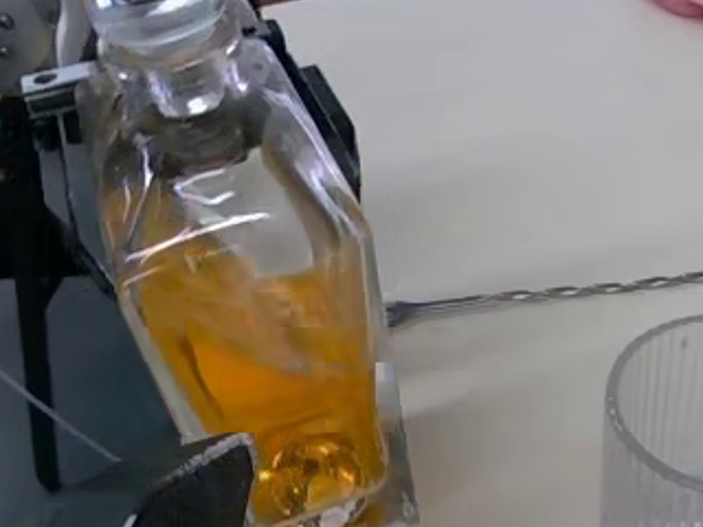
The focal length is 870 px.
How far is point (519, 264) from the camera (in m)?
0.42
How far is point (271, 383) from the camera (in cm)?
20.2
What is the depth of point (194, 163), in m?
0.19
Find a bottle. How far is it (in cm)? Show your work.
Position in the image: (238, 244)
Edge pixels: (115, 286), (350, 193)
Apparent span = √((350 - 115)² + (286 - 193)²) = 253 px
Real span ≈ 5.6 cm
Distance = focal length · real span / apparent span = 870 · 5.6 / 253 = 19.3 cm
